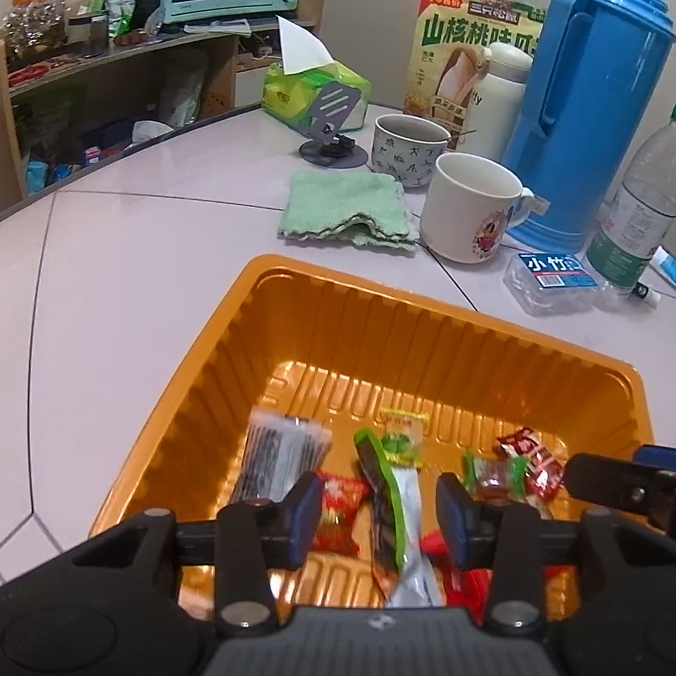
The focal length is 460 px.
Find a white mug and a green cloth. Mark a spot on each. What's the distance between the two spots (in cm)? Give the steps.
White mug: at (471, 205), depth: about 37.2 cm
Green cloth: at (348, 212), depth: about 40.5 cm
Offset across the image: about 10.8 cm
Depth offset = 40.5 - 37.2 = 3.3 cm
Straight-line distance = sqrt(offset across the image^2 + depth offset^2) = sqrt(10.8^2 + 3.3^2) = 11.3 cm
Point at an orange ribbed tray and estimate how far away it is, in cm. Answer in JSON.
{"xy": [425, 345], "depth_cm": 29.5}
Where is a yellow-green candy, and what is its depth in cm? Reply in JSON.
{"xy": [404, 440], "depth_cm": 27.6}
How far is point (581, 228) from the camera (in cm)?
46.5
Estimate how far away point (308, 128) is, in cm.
49.3
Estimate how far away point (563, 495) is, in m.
0.288
